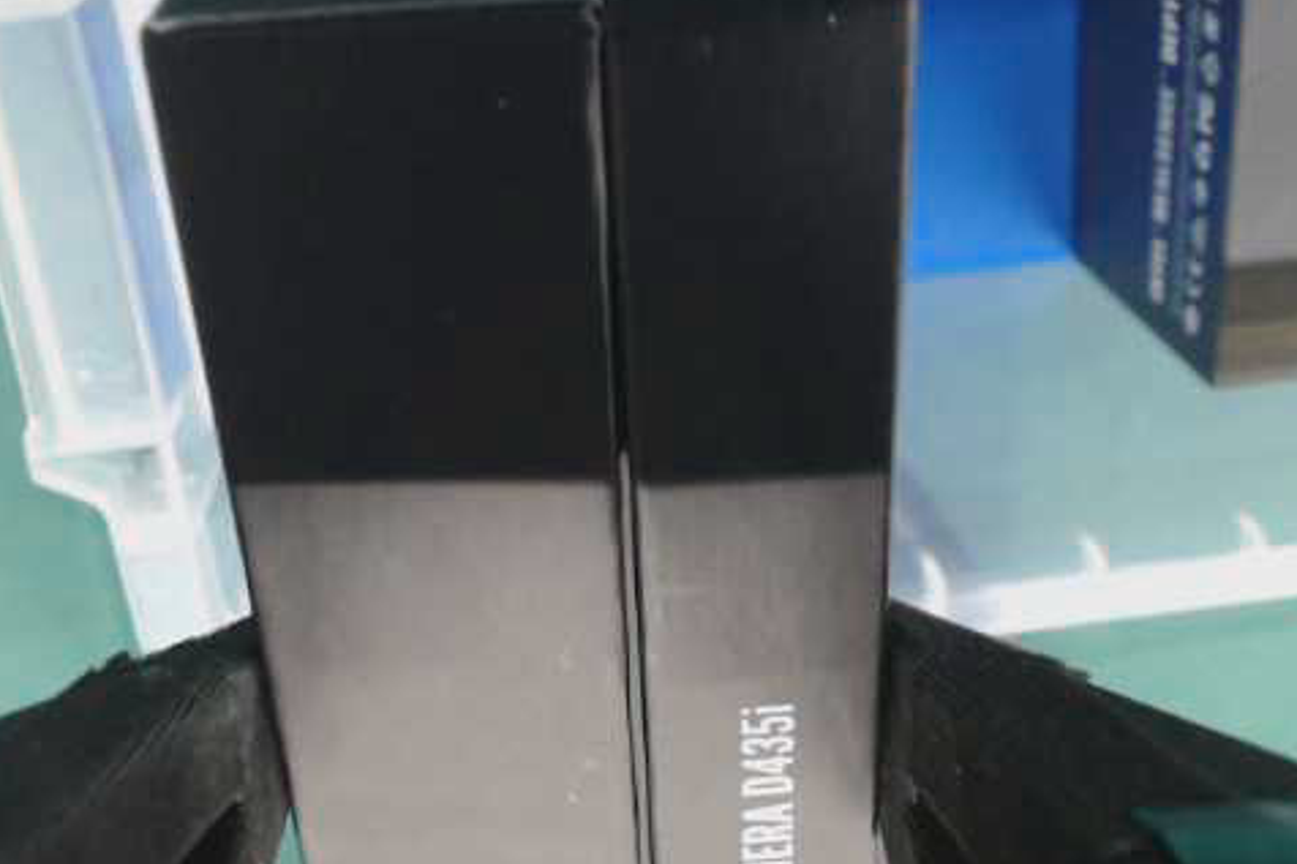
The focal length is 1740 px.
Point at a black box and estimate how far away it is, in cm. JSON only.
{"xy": [758, 44], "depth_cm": 11.9}
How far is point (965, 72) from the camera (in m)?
0.412
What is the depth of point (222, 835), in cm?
14.5
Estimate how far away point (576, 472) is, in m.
0.138
